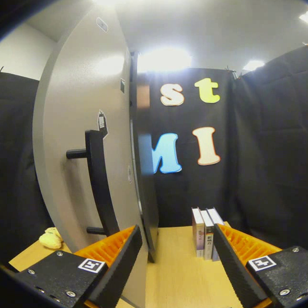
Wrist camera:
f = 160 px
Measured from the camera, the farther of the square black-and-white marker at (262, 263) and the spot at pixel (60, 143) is the spot at pixel (60, 143).
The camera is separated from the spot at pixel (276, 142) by 0.65 meters.
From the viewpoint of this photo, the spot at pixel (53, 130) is 0.13 meters away.
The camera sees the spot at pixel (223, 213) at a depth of 0.94 meters.
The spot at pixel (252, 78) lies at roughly 0.80 meters from the camera.
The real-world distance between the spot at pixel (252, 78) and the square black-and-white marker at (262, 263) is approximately 1.17 meters.
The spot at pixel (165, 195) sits 0.99 meters from the camera.
